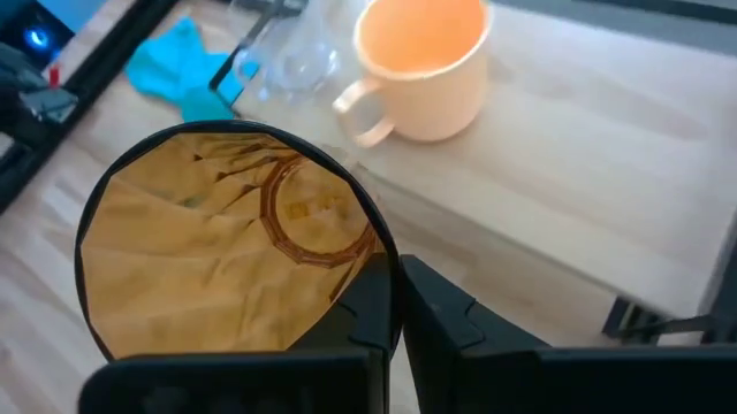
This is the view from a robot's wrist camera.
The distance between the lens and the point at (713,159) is 9.7 inches.
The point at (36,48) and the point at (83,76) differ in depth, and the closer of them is the point at (83,76).
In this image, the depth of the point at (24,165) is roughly 24.5 inches.
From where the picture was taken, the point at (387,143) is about 12.3 inches away.
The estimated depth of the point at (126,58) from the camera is 26.8 inches.
